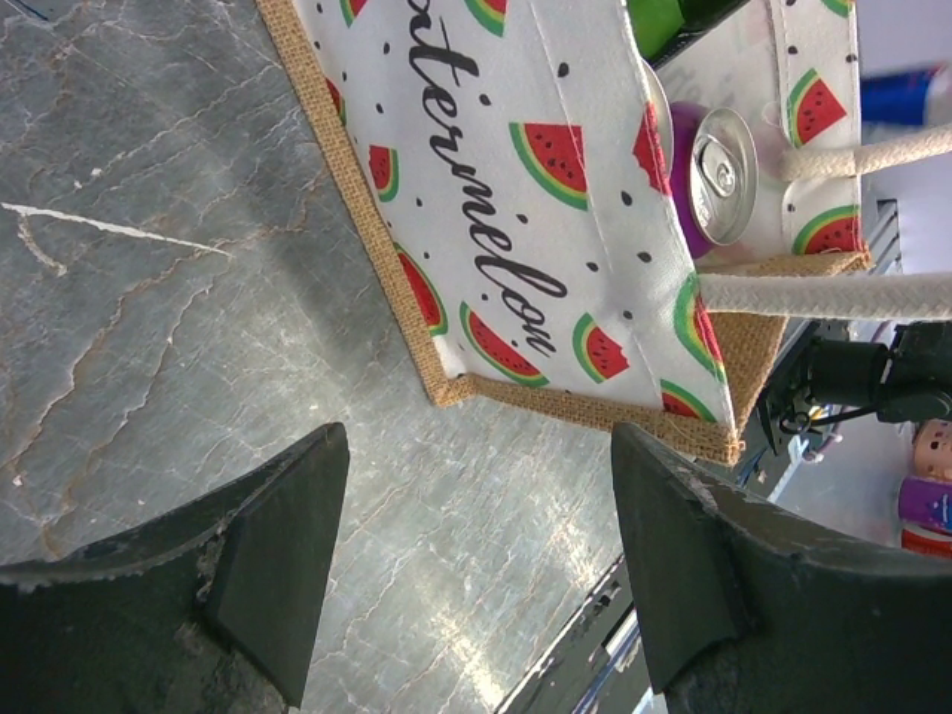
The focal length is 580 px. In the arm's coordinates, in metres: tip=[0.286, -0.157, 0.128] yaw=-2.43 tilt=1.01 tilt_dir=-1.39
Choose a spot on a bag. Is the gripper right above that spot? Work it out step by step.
Bag: at (487, 130)
Where the gripper would land: (297, 388)
Error right in the image ≈ 0.022 m
Error up in the image ≈ 0.085 m
Image right, in the arm's axes = (cos(yaw), sin(yaw)) = (cos(-2.43), sin(-2.43)) = (-0.757, -0.653)
Image up, in the arm's axes = (-sin(yaw), cos(yaw)) = (0.653, -0.757)
Move = error right · image right + error up · image up = 0.022 · (-0.757, -0.653) + 0.085 · (0.653, -0.757) = (0.039, -0.079) m
Goal = tip + move = (0.286, -0.157) + (0.039, -0.079) = (0.325, -0.236) m
Length of the move = √(0.039² + (-0.079)²) = 0.088 m
Lined up (within 0.02 m)? 0.088 ≥ 0.02, so no
